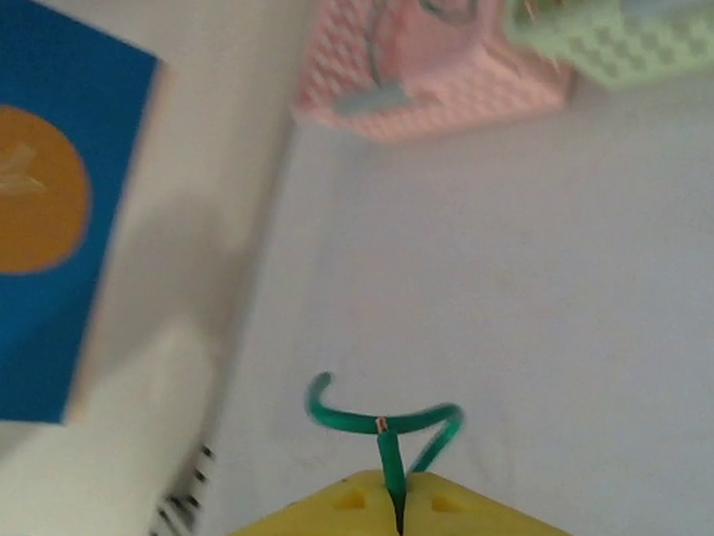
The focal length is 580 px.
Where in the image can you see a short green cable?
(385, 428)

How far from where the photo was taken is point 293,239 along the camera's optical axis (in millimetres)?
587

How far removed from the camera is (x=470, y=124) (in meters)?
0.405

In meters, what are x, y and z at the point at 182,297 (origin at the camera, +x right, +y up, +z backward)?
(-0.204, -0.035, -0.695)

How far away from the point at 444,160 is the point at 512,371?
171 mm

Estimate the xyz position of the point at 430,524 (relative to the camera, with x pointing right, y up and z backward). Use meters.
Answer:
(0.009, -0.033, -0.071)

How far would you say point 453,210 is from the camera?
1.324 feet

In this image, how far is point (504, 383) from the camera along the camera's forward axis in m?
0.329

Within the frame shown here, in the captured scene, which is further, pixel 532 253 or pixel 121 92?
pixel 121 92

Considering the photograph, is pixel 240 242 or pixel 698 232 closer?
pixel 698 232

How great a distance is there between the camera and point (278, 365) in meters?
0.550

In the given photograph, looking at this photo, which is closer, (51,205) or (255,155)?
(51,205)

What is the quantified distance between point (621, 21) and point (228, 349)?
1.956 feet

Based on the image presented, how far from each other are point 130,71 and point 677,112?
1.835ft

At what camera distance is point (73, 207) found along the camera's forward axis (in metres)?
0.626

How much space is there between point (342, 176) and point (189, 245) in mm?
246

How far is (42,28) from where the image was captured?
1.974ft

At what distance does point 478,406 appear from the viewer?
1.121ft
